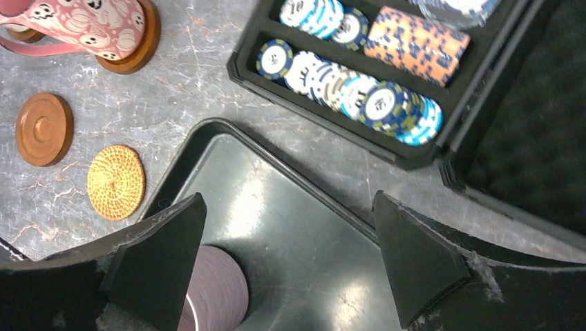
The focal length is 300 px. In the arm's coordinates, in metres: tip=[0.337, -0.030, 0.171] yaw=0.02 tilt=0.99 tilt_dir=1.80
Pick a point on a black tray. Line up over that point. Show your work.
Black tray: pixel (302, 246)
Spot straight below the gripper: (337, 193)
Offset right in the picture ≈ -0.038 m
Offset up in the picture ≈ -0.056 m
Picture right, in the arm's axes = (cos(yaw), sin(yaw)) = (cos(0.02), sin(0.02)) = (1.000, 0.020)
Picture up, in the arm's axes = (-sin(yaw), cos(yaw)) = (-0.020, 1.000)
Move = offset right · picture right + offset up · picture up = -0.038 · (1.000, 0.020) + (-0.056) · (-0.020, 1.000) = (-0.037, -0.057) m
New position = tip + move = (0.337, -0.030) + (-0.037, -0.057) = (0.300, -0.087) m
Length of the move = √((-0.037)² + (-0.057)²) = 0.068 m
Lined up before the move (within 0.02 m)? 0.068 ≥ 0.02, so no
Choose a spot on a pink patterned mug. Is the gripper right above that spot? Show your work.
Pink patterned mug: pixel (96, 25)
Spot straight below the gripper: (337, 193)
Offset right in the picture ≈ -0.252 m
Offset up in the picture ≈ 0.182 m
Picture right, in the arm's axes = (cos(yaw), sin(yaw)) = (cos(0.02), sin(0.02)) = (1.000, 0.020)
Picture up, in the arm's axes = (-sin(yaw), cos(yaw)) = (-0.020, 1.000)
Move = offset right · picture right + offset up · picture up = -0.252 · (1.000, 0.020) + 0.182 · (-0.020, 1.000) = (-0.256, 0.177) m
New position = tip + move = (0.337, -0.030) + (-0.256, 0.177) = (0.081, 0.147) m
Length of the move = √((-0.256)² + 0.177²) = 0.311 m
Lined up (within 0.02 m)? 0.311 ≥ 0.02, so no
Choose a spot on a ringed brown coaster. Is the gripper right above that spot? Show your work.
Ringed brown coaster: pixel (117, 172)
Spot straight below the gripper: (337, 193)
Offset right in the picture ≈ -0.290 m
Offset up in the picture ≈ 0.024 m
Picture right, in the arm's axes = (cos(yaw), sin(yaw)) = (cos(0.02), sin(0.02)) = (1.000, 0.020)
Picture up, in the arm's axes = (-sin(yaw), cos(yaw)) = (-0.020, 1.000)
Move = offset right · picture right + offset up · picture up = -0.290 · (1.000, 0.020) + 0.024 · (-0.020, 1.000) = (-0.290, 0.018) m
New position = tip + move = (0.337, -0.030) + (-0.290, 0.018) = (0.047, -0.012) m
Length of the move = √((-0.290)² + 0.018²) = 0.291 m
Lined up (within 0.02 m)? 0.291 ≥ 0.02, so no
